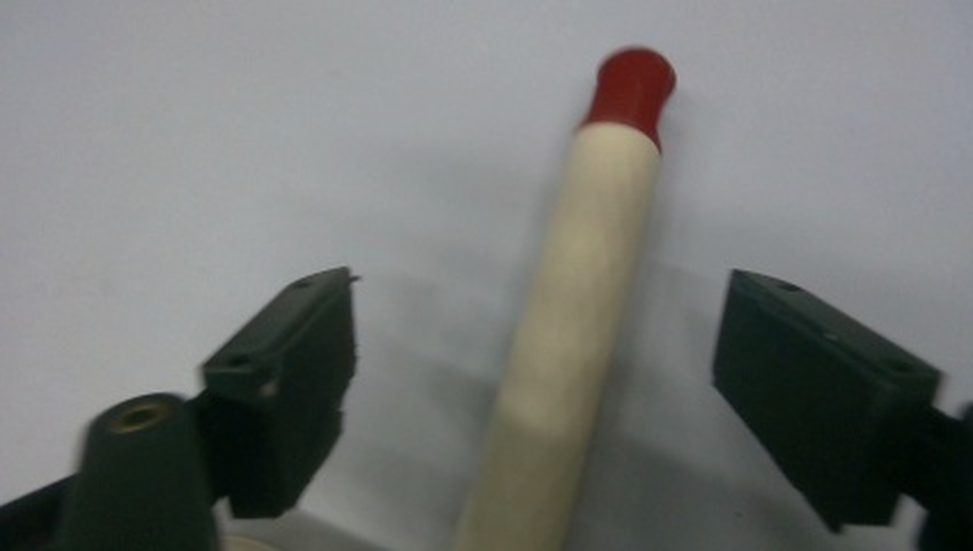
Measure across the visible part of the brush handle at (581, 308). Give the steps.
Real span ≈ 2.0 cm
Endpoints: (532, 294), (618, 319)
Span in pixels = √((618 − 532)² + (319 − 294)²) = 90 px
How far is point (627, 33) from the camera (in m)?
0.16
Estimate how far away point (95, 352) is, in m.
0.14
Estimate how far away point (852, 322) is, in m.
0.07
